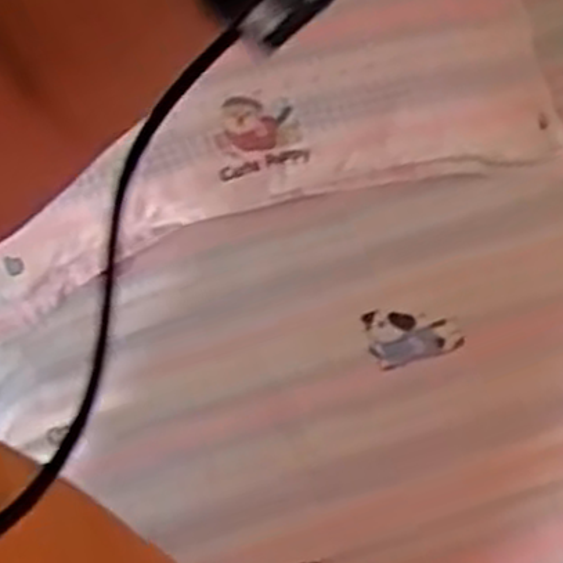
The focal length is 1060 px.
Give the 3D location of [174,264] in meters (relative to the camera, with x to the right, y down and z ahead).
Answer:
(-0.114, -0.018, 1.133)

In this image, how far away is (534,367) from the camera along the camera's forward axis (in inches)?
42.80

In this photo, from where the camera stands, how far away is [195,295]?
3.669 ft

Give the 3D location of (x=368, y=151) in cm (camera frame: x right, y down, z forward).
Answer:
(9.3, -13.9, 113.9)

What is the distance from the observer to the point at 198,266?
1.134 m

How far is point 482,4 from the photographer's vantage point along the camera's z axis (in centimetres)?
113.9

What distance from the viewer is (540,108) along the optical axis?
1.178 metres

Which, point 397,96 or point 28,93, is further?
point 397,96

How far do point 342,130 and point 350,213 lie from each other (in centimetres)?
9.2

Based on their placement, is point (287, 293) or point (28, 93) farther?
point (287, 293)

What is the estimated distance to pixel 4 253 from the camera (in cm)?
107.4

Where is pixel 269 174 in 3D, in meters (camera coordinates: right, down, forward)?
(-0.013, -0.112, 1.116)

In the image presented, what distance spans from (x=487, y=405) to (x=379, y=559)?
0.617ft

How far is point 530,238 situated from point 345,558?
0.389 metres

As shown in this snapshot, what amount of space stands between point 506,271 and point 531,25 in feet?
0.960

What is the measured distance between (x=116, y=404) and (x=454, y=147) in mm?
450

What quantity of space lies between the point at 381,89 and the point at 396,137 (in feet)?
0.185

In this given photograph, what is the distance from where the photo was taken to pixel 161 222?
1140mm

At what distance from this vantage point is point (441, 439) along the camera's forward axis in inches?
41.58

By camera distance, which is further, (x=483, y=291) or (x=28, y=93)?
(x=483, y=291)

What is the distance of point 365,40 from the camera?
109.1 centimetres
